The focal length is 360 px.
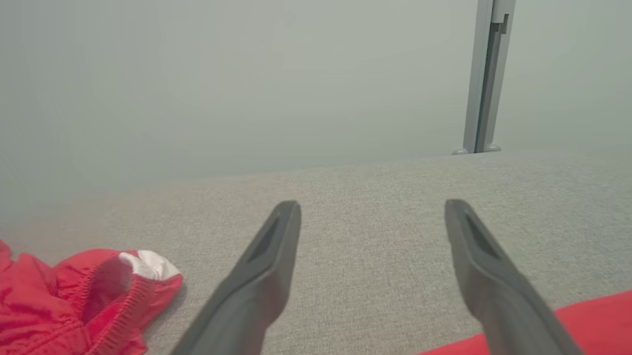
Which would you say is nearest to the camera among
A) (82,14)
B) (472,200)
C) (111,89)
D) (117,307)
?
(117,307)

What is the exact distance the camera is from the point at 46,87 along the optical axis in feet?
2.171

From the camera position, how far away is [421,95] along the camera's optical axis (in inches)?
26.90

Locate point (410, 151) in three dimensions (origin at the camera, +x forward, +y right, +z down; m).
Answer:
(0.735, 0.195, -0.053)

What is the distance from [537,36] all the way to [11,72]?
90.4 cm

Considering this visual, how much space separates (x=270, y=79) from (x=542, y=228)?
0.519 meters

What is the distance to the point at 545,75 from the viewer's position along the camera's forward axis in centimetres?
66.5

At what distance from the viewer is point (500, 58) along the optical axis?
654mm

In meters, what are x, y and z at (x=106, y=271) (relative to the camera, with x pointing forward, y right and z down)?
(0.245, -0.127, 0.058)

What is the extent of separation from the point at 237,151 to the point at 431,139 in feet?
1.259

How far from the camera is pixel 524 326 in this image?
0.059 meters

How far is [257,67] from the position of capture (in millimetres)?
657

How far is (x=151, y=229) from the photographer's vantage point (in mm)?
358

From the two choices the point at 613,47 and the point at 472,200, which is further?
the point at 613,47

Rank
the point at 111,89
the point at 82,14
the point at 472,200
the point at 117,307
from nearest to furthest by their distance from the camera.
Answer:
1. the point at 117,307
2. the point at 472,200
3. the point at 82,14
4. the point at 111,89

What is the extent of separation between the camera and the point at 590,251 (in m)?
0.241

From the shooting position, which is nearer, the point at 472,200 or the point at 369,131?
the point at 472,200

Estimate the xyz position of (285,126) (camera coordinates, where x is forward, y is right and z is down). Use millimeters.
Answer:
(706, -54, -95)

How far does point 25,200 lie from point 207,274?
2.186ft

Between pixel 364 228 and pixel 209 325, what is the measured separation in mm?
245

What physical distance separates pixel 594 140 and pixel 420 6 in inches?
19.89

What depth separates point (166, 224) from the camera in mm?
361

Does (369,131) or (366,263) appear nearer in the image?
(366,263)
